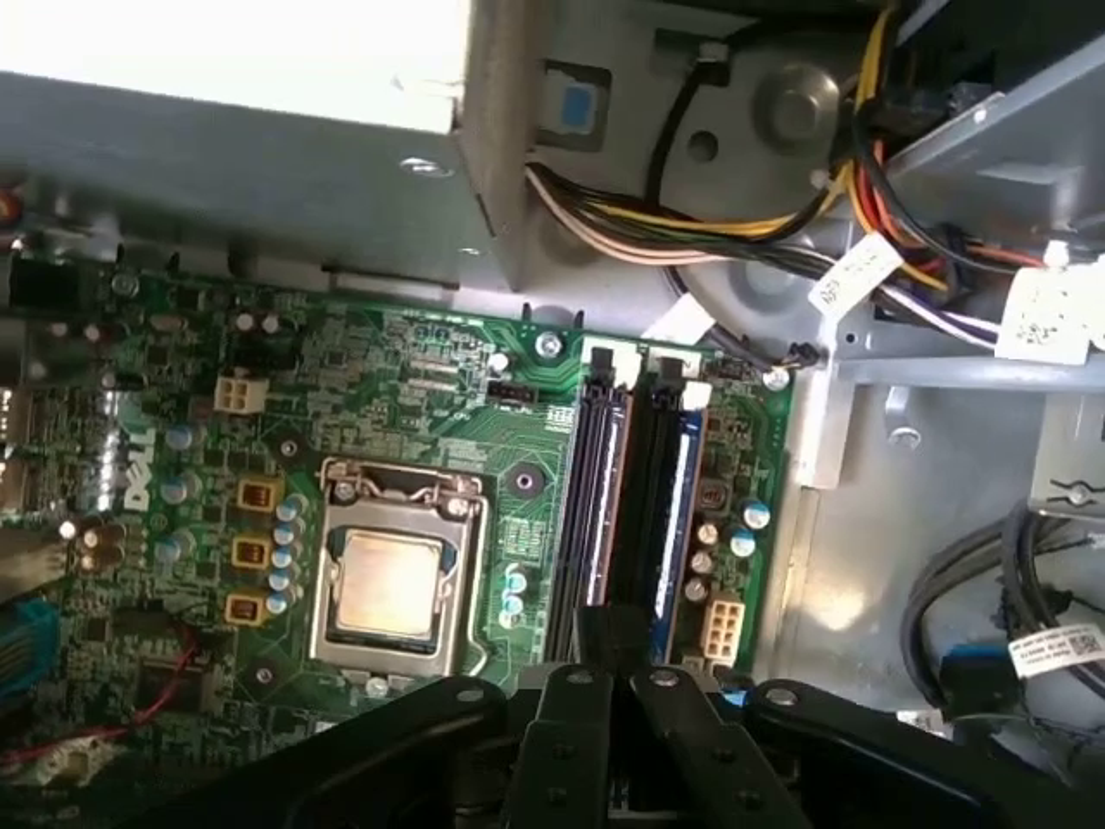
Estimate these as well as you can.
How wide is the CPU socket at [404, 534] from the gripper's point of view? Reply in plain English. 2.0 in wide.
If you measured straight from the motherboard at [320, 505] to the CPU socket at [404, 534] with a ruler, what would you get? Reply in plain English. I get 1.1 in.
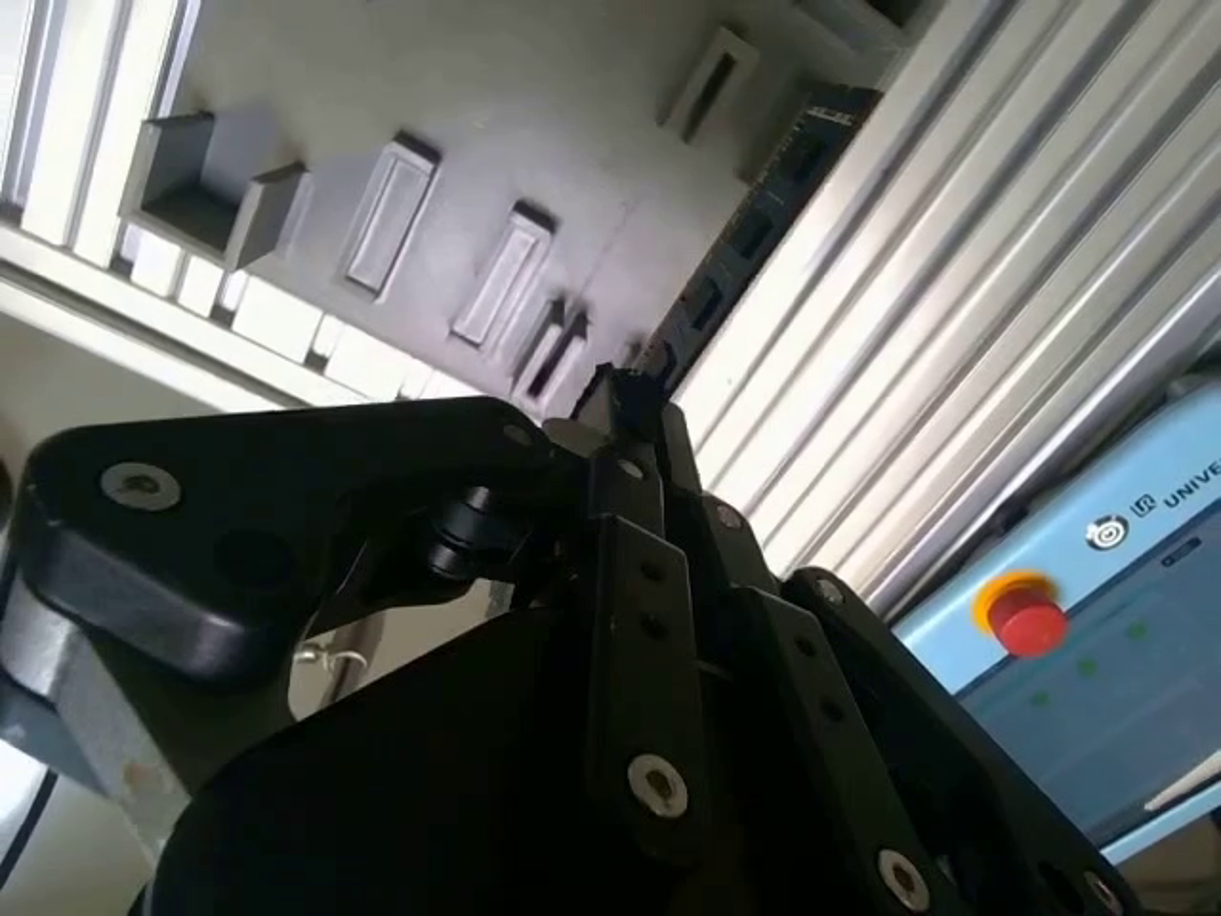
How wide is the red button at [1027, 621] from the gripper's point of view? Reply in plain English. 1.2 in wide.
